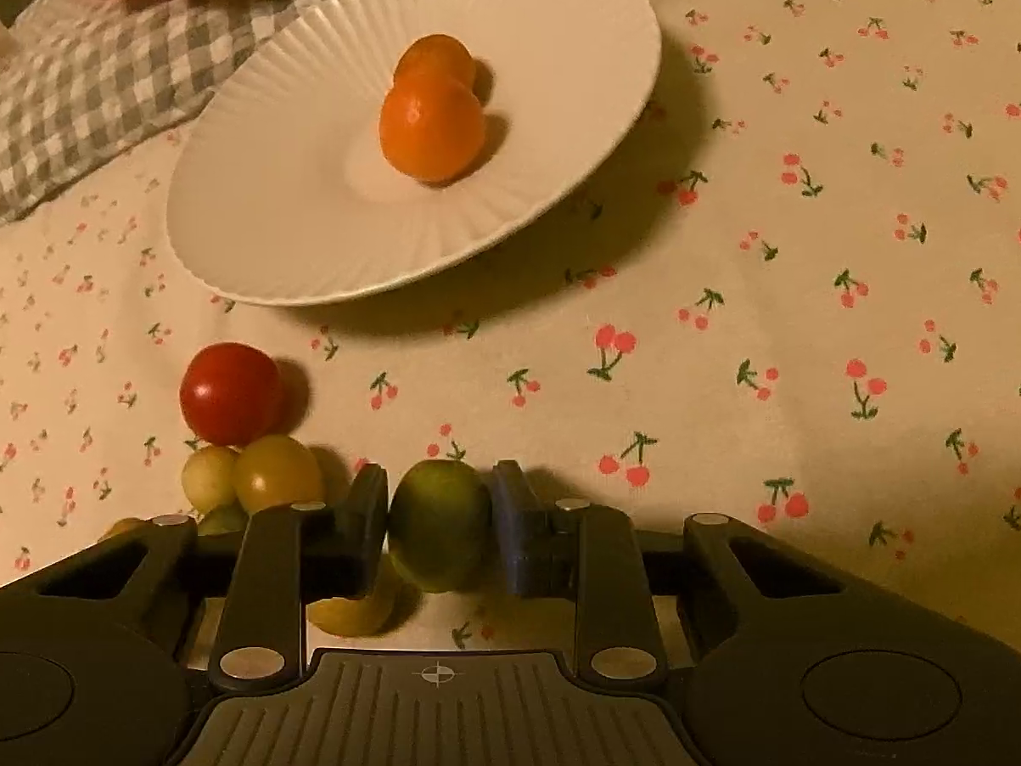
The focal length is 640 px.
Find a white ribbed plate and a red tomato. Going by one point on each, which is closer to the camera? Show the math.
White ribbed plate: at (290, 207), depth ≈ 25.8 cm
Red tomato: at (233, 388), depth ≈ 20.6 cm
Comparison: 20.6 < 25.8
Closer to the camera: red tomato
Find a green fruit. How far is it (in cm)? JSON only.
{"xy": [440, 503], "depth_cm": 12.9}
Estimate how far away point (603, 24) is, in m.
0.221
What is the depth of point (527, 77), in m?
0.249
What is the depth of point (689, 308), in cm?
18.2
